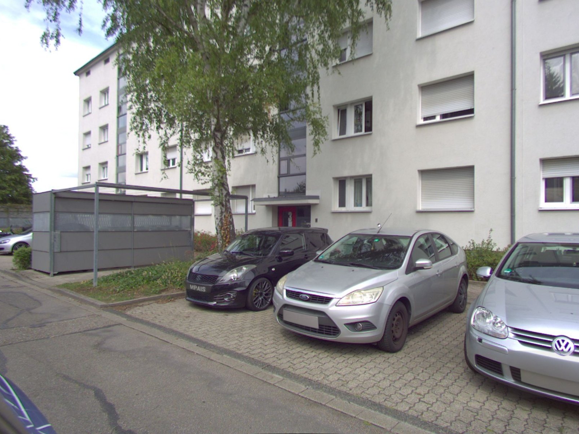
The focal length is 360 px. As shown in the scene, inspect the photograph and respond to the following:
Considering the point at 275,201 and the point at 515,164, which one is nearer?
the point at 515,164

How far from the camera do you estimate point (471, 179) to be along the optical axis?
425 inches

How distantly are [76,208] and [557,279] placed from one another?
37.2ft

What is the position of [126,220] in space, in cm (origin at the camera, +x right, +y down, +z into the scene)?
(-514, 9, 1159)

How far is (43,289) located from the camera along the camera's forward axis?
8.55 metres

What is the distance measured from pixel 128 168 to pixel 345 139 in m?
17.8

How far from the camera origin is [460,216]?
10.7 metres

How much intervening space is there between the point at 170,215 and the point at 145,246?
132 cm

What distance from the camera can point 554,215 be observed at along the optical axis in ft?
30.2

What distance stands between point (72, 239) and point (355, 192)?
941 centimetres

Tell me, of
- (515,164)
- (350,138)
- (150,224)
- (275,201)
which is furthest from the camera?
(275,201)

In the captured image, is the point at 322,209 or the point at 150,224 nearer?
the point at 150,224

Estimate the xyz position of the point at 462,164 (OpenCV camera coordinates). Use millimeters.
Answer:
(5238, -1533, 10741)

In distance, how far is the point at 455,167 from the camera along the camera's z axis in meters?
11.1

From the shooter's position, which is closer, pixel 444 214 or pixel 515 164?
pixel 515 164

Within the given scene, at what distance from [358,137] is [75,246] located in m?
9.76

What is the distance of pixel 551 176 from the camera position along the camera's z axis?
31.0 feet

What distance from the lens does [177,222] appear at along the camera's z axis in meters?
12.9

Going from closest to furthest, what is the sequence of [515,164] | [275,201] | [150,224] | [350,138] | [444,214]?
[515,164]
[444,214]
[150,224]
[350,138]
[275,201]

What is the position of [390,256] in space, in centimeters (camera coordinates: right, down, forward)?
(152, 59, 540)

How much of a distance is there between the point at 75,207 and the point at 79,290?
142 inches

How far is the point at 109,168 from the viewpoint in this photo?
89.8 ft

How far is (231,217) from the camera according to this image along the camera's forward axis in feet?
29.9
